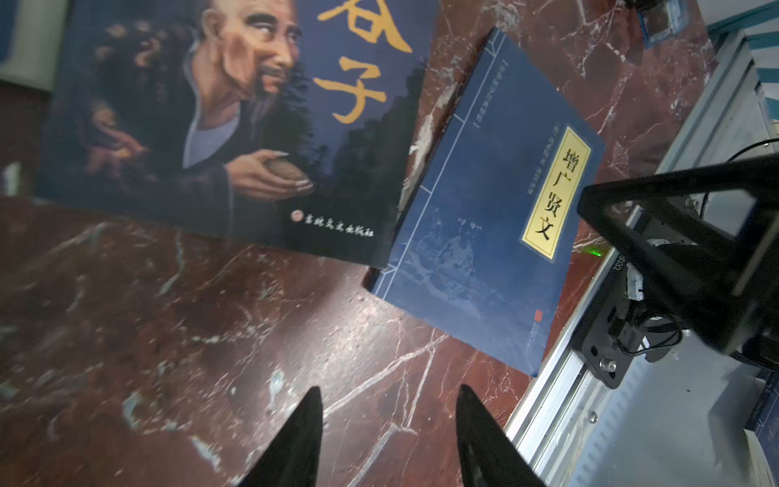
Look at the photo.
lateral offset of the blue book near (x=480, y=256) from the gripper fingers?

Estimate: 2.5 inches to the right.

